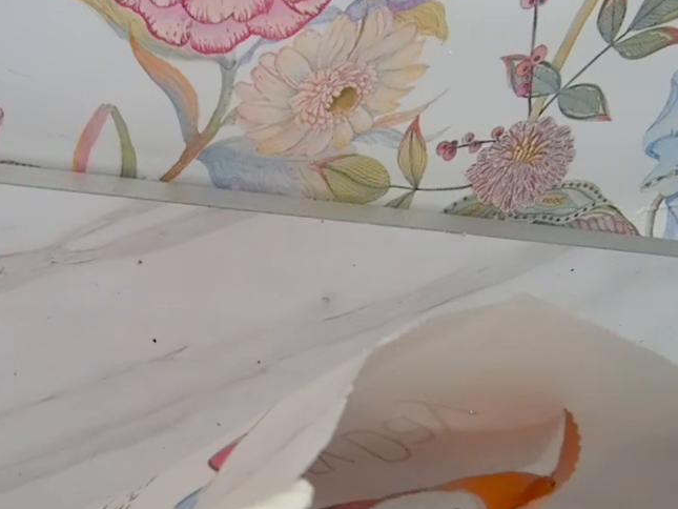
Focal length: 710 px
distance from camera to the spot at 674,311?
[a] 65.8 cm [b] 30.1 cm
a
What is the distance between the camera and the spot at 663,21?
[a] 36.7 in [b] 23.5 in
b
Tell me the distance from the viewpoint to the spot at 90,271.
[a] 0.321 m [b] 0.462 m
b
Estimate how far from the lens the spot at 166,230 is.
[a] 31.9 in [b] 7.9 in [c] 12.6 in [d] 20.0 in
d
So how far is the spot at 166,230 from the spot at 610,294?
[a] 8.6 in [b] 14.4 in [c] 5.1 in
b
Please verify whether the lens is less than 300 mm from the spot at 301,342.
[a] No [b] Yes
a
